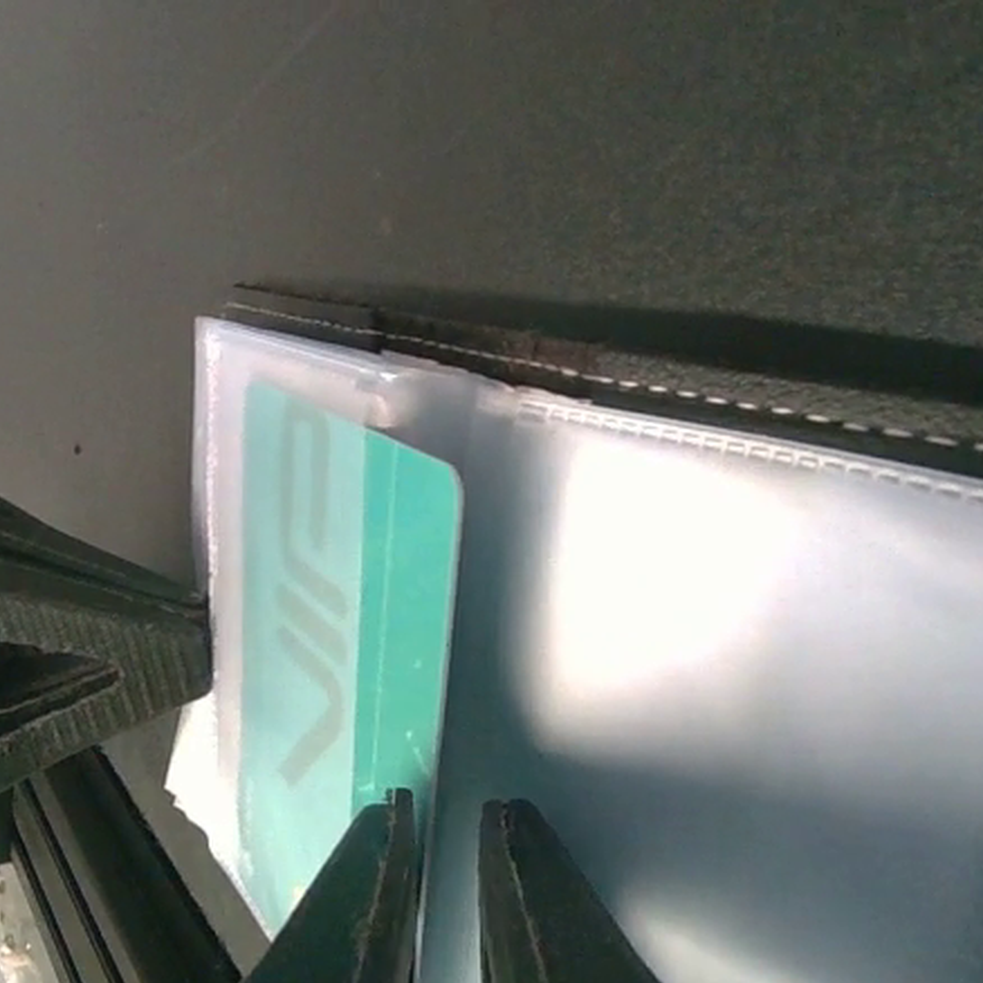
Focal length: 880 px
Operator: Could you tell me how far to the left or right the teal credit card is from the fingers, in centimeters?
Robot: left: 1.3 centimetres
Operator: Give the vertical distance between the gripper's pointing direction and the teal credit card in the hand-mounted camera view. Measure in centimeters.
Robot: up: 2.6 centimetres
